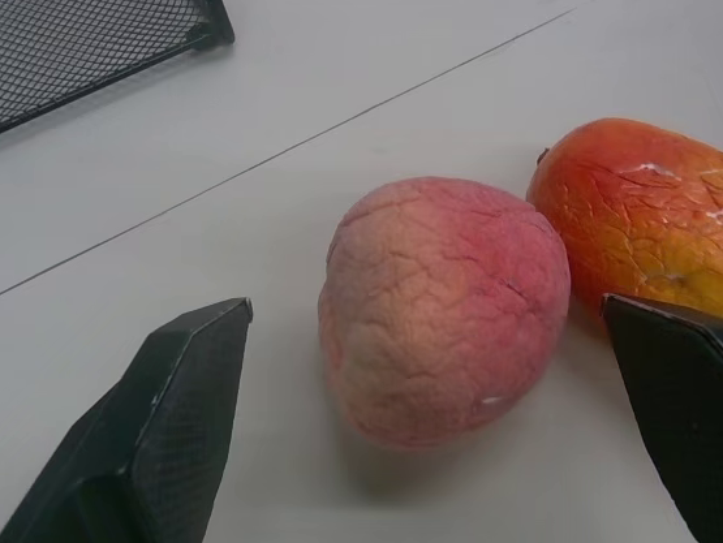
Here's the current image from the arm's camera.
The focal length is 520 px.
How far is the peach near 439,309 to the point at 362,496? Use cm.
5.6 cm
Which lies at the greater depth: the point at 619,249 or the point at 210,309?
the point at 619,249
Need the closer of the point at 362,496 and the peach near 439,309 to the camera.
the peach near 439,309
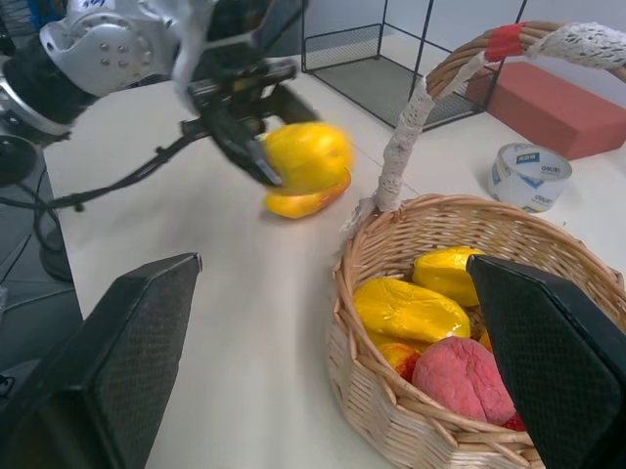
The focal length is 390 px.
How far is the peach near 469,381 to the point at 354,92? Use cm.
56.8 cm
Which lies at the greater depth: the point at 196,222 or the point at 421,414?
the point at 196,222
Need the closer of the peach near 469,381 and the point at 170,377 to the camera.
the point at 170,377
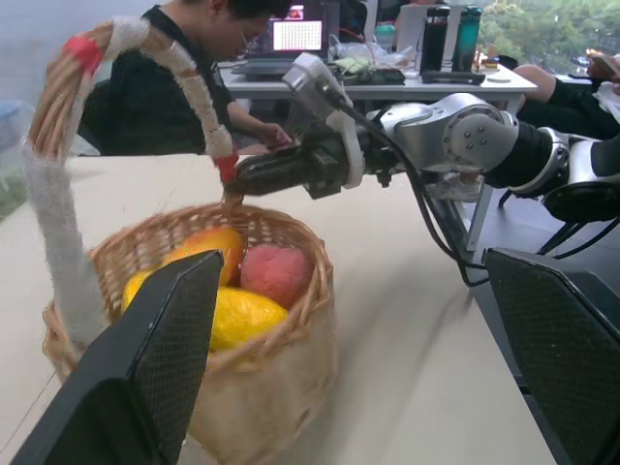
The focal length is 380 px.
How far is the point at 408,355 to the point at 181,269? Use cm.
28.2 cm
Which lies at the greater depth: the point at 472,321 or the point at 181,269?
the point at 472,321
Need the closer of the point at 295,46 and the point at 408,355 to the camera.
the point at 408,355
